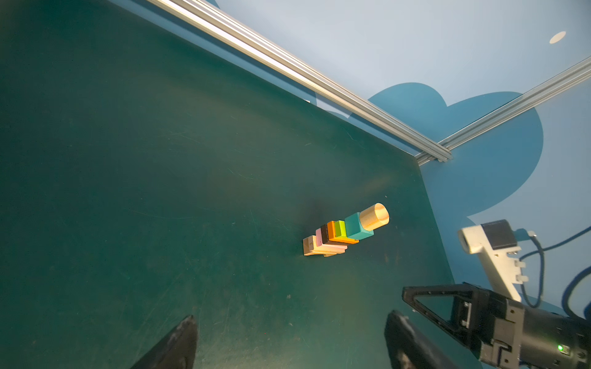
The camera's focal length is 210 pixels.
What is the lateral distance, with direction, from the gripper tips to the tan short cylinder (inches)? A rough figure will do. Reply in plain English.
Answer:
The horizontal offset in the image from the tool tip to the tan short cylinder is 5 inches right.
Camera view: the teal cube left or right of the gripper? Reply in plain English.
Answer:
To bring the tool in line with the teal cube, nudge it right.
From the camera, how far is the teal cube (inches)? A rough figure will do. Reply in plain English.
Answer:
The range from the camera to the teal cube is 12 inches.
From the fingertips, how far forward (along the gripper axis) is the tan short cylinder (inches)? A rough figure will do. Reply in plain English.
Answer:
Counting only the direction the gripper points, the tan short cylinder is ahead of the jaw tips by 7 inches.
